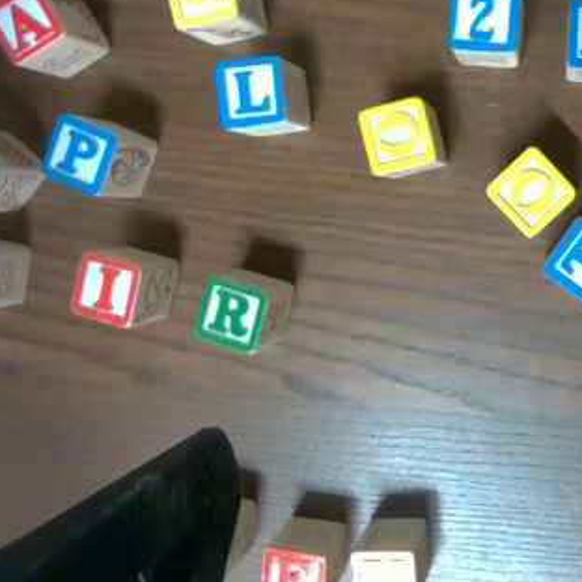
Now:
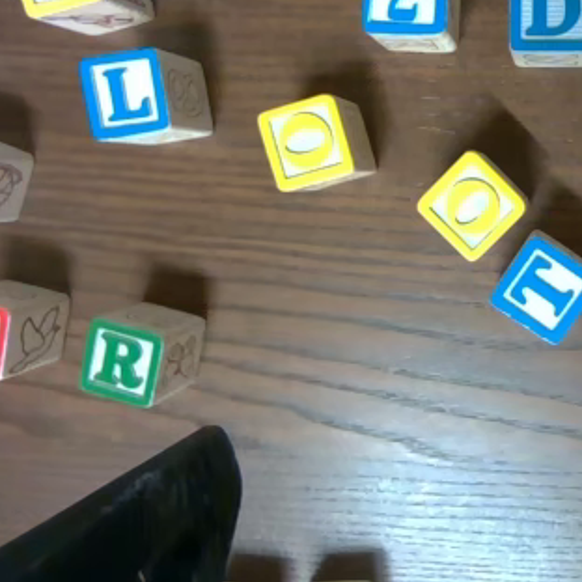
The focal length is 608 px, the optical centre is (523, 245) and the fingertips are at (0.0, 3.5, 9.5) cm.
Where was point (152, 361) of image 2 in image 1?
[257, 314]
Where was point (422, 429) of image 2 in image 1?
[475, 386]
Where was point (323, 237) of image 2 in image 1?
[399, 218]
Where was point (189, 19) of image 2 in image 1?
[296, 34]
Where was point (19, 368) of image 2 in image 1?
[142, 319]
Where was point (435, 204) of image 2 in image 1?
[501, 189]
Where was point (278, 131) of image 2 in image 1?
[375, 126]
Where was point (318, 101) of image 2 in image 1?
[408, 102]
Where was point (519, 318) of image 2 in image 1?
[567, 285]
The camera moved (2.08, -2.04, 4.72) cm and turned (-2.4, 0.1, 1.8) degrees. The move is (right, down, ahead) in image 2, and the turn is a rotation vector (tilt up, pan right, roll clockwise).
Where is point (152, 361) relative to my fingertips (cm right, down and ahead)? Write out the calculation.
Match in image 1: (257, 314)
Lens distortion: small
Without the rotation = (257, 314) rotated by (2.4, -0.1, -1.8) degrees = (259, 297)
Disparity in x = 259 - 152 = 107 px
Pixels from centre = 259 - 523 = -264 px
Depth = (focal length × move right - pixels from centre × move ahead) / disparity = (608 × 2.08 - (-264) × 4.72) / 107 = (1264.64 - (-1246.08)) / 107 = 2510.72 / 107 = 23.5 cm
Right of the camera ≈ -14.5 cm
Down from the camera ≈ 4.5 cm
Offset = (right, down, depth) - fingertips = (-14.5, 4.5, 23.5) - (0.0, 3.5, 9.5) = (-14.5, 1.0, 14.0) cm
If I closed now, would that point be between the fingertips? no
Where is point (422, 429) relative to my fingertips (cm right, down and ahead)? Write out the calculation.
Match in image 1: (475, 386)
Lens distortion: small
Without the rotation = (475, 386) rotated by (2.4, -0.1, -1.8) degrees = (478, 361)
Disparity in y = 361 - 429 = -68 px
Pixels from centre = 361 - 245 = 116 px
Depth = (focal length × move down - pixels from centre × move ahead) / disparity = (608 × (-2.04) - 116 × 4.72) / (-68) = (-1240.32 - 547.52) / (-68) = -1787.84 / (-68) = 26.3 cm
Right of the camera = (x - centre x) × depth / focal length = (422 - 523) × 26.3 / 608 = -4.4 cm
Down from the camera = (y - centre y) × depth / focal length = (429 - 245) × 26.3 / 608 = 8.0 cm
Offset = (right, down, depth) - fingertips = (-4.4, 8.0, 26.3) - (0.0, 3.5, 9.5) = (-4.4, 4.5, 16.8) cm
If I closed now, would that point be between the fingertips? no
